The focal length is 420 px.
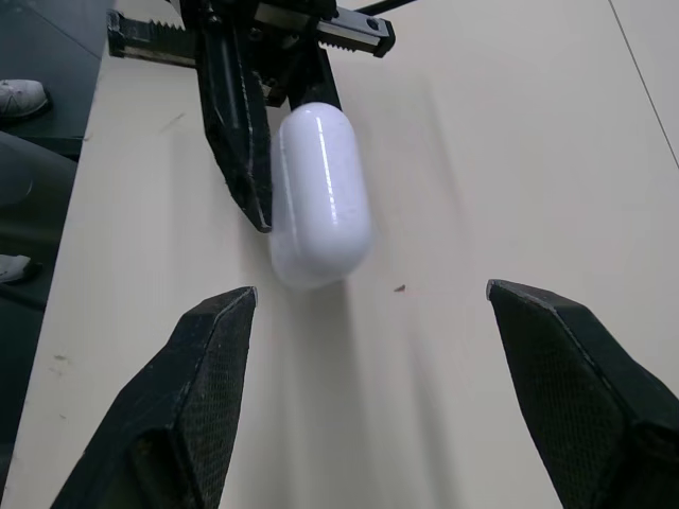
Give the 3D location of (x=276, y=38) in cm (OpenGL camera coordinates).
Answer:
(-2.4, 8.1, -15.3)

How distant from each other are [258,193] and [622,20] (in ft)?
1.33

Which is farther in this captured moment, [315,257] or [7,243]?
[7,243]

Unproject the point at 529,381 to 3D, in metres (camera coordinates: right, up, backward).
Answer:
(0.038, -0.025, -0.084)

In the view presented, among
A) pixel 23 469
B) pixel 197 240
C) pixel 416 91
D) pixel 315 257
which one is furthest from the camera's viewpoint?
pixel 416 91

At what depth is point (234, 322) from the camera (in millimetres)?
88

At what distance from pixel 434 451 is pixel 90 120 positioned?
240 mm

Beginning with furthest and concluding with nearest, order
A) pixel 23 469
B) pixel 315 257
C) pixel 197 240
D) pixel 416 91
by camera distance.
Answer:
pixel 416 91 > pixel 197 240 > pixel 23 469 > pixel 315 257

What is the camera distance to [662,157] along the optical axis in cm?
30.8

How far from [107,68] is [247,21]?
13.2 cm

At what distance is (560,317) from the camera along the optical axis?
7.5cm

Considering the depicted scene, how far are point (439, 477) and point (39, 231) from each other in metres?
0.35

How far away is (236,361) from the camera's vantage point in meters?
0.09

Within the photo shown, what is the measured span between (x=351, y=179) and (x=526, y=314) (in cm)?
5.9

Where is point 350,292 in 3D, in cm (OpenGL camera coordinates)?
(0.5, -1.8, -21.1)

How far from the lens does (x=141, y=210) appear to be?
0.664 ft

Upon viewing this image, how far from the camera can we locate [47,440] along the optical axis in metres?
0.16

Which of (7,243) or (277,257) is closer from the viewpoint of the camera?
(277,257)

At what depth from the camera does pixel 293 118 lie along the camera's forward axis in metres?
0.13

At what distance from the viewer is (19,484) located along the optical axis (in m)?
0.15

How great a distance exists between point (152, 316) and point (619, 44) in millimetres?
413

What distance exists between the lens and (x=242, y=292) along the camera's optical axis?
99 millimetres
